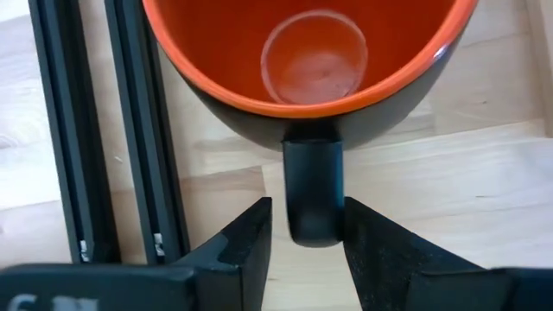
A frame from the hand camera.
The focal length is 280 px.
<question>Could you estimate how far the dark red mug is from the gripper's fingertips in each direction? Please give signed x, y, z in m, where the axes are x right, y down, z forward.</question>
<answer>(0.006, -0.065, 0.039)</answer>
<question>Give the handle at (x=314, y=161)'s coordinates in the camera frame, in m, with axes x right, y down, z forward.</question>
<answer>(0.011, 0.001, 0.088)</answer>
